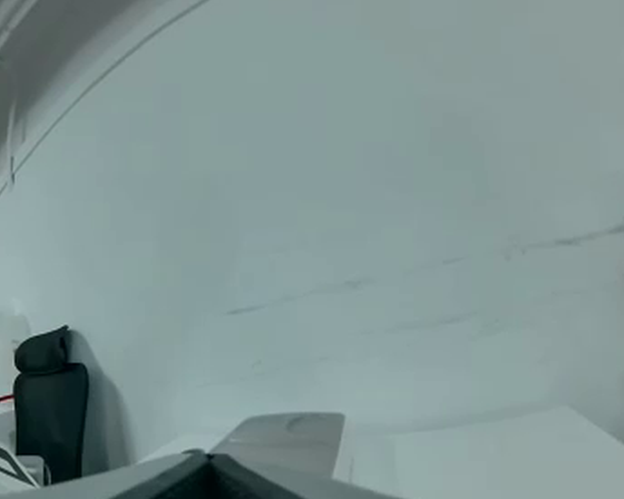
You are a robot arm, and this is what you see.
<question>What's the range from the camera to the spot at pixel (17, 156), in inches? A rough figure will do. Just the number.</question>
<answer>37</answer>
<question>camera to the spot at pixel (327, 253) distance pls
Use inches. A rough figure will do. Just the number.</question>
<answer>23</answer>
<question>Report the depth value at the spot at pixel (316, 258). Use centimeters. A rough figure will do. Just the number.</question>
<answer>60</answer>
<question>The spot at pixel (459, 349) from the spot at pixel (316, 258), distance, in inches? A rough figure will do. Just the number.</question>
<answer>13</answer>
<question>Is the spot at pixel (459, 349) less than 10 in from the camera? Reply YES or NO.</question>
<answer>NO</answer>
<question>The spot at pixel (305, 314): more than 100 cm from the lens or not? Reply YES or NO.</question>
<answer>NO</answer>
